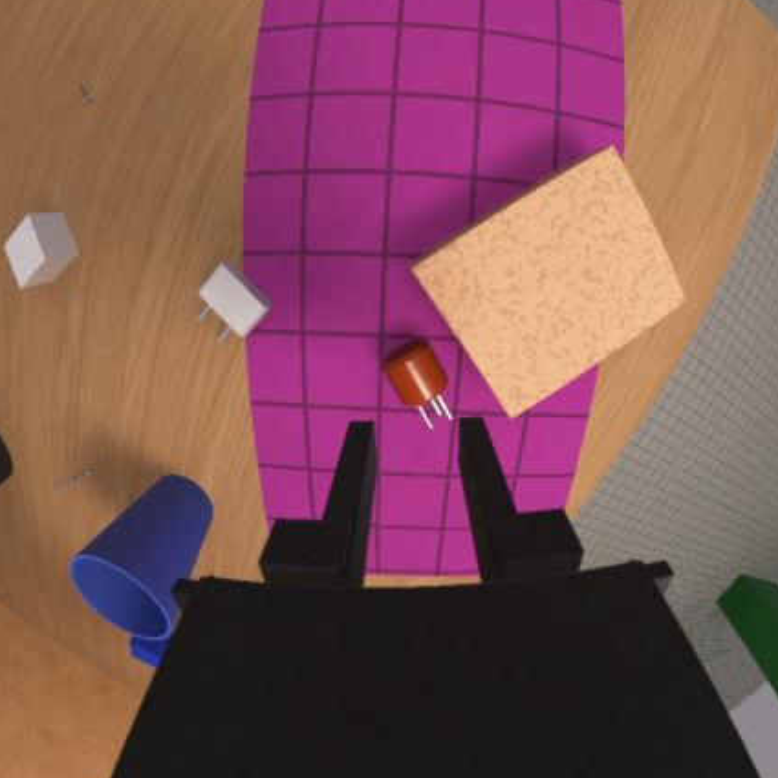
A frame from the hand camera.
### If the gripper moves 20 cm in the direction it points, is it still short of the plug @ x=416, y=376, or not? (yes/no)
no

### where's the cup @ x=145, y=555 from the tool tip, lateral vertical and depth
A rough figure will do.
You'd move 16 cm left, 9 cm down and 1 cm forward.

### Is my end effector aligned on the box @ x=553, y=279 inside 4 cm? (yes/no)
no

### In end-effector terms, how much left/right and up/down until the tool tip points at the cube @ x=41, y=248? A rough figure will do.
That's 25 cm left and 9 cm up.

### Along the approach direction, how far is the cube @ x=41, y=248 past the fingertips? A rough figure will do.
7 cm in the pointing direction.

